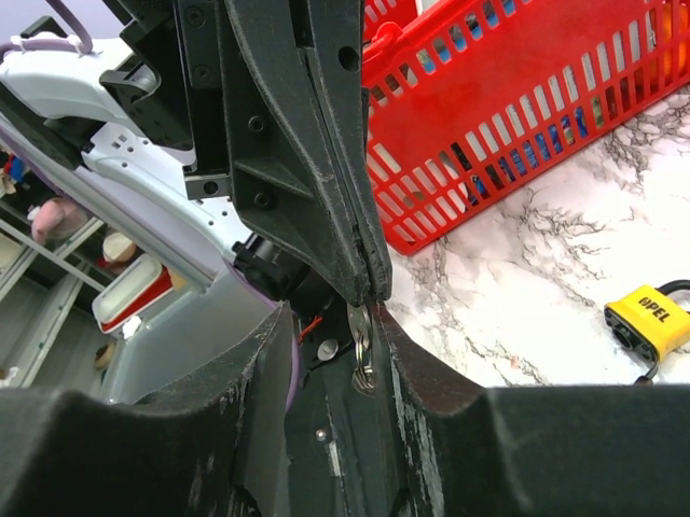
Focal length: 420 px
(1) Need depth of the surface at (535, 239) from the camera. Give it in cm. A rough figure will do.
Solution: Estimated at 43 cm.
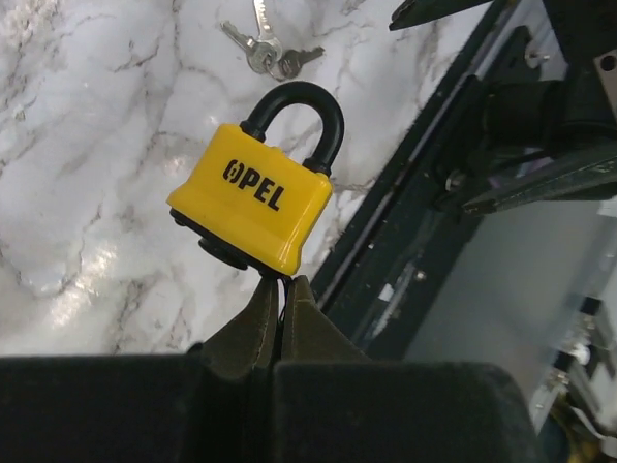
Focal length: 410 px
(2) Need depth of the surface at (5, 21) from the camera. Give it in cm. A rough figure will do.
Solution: Estimated at 18 cm.
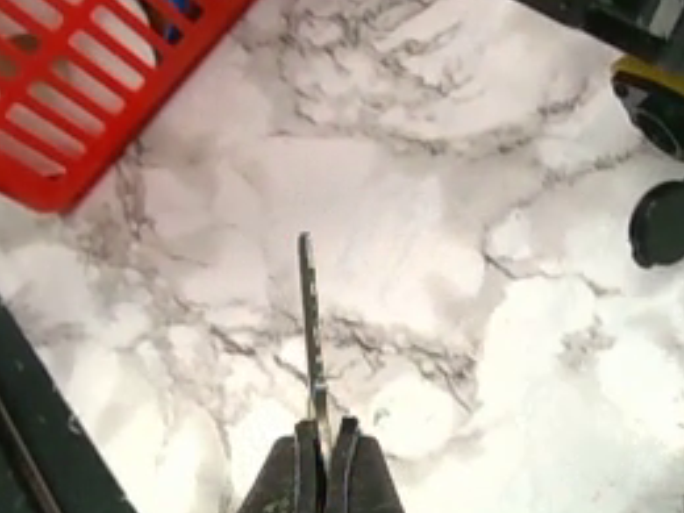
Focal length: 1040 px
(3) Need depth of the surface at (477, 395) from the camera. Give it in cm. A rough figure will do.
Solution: Estimated at 31 cm.
